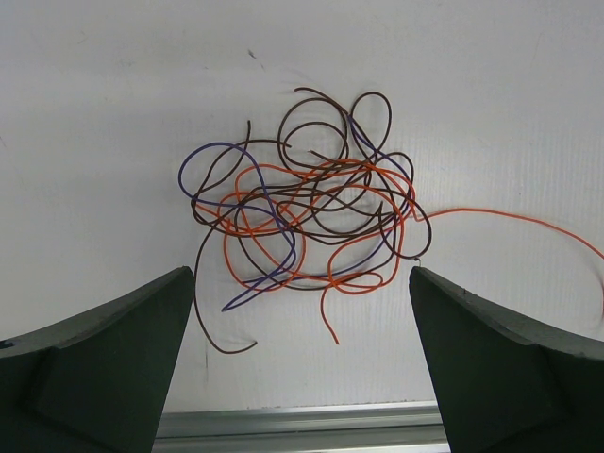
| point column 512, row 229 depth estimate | 28.1 centimeters |
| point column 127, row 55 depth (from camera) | 25.5 centimeters |
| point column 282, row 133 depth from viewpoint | 26.5 centimeters |
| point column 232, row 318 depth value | 28.9 centimeters |
